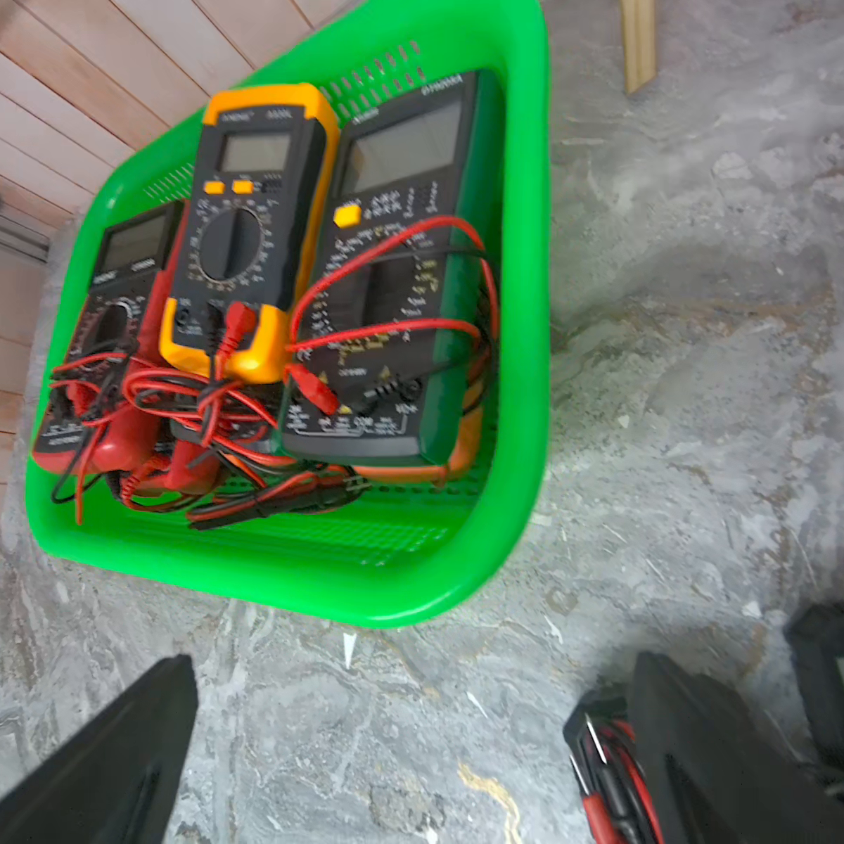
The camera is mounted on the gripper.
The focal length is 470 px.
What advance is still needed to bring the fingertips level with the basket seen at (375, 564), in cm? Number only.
7.7

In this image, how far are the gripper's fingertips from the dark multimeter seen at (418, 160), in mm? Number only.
196

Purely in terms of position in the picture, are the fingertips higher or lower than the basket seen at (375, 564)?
lower

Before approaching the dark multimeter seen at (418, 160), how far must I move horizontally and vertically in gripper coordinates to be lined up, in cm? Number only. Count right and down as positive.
-0.1, -8.9

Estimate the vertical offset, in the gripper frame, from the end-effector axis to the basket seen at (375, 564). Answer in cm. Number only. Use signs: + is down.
4.2

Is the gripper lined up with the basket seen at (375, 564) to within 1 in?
no

